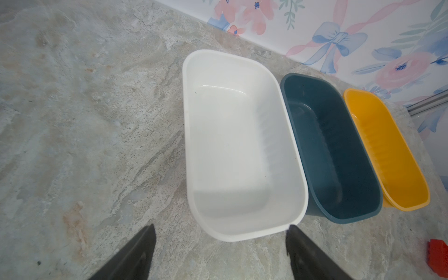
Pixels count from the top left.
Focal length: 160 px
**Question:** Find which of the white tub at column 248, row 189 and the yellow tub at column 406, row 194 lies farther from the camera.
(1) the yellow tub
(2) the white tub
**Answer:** (1) the yellow tub

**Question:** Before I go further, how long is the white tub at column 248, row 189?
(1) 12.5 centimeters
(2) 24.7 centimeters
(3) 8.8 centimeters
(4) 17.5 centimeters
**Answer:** (2) 24.7 centimeters

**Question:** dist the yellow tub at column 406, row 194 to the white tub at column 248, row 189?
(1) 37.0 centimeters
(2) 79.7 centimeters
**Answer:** (1) 37.0 centimeters

